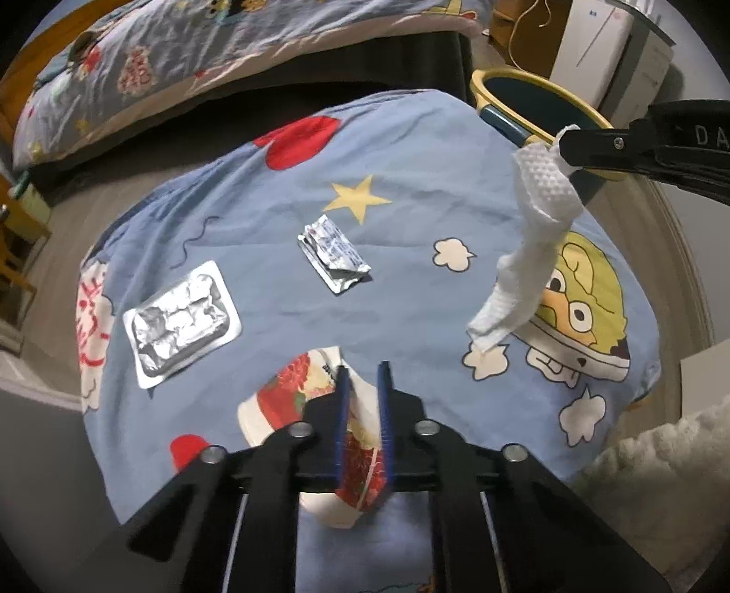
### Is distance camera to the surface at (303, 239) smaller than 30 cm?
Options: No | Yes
Yes

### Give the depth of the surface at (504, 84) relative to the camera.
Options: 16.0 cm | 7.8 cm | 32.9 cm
32.9 cm

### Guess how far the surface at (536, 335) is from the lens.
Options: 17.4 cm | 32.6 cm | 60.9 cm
17.4 cm

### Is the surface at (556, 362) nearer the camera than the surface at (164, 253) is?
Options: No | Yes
Yes

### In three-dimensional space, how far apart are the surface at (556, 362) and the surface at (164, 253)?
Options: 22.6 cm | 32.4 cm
32.4 cm

